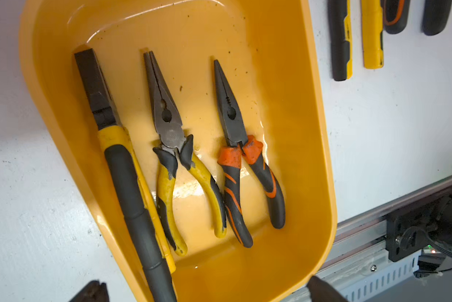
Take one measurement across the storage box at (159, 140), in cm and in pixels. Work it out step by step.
Physical size ~ 17.2 cm
Endpoints: (61, 155), (324, 117)
Apparent size = sqrt((324 - 61)**2 + (155 - 117)**2) = 266 px
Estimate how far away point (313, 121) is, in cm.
18.3
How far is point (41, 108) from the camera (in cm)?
11.9
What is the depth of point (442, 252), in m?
0.349
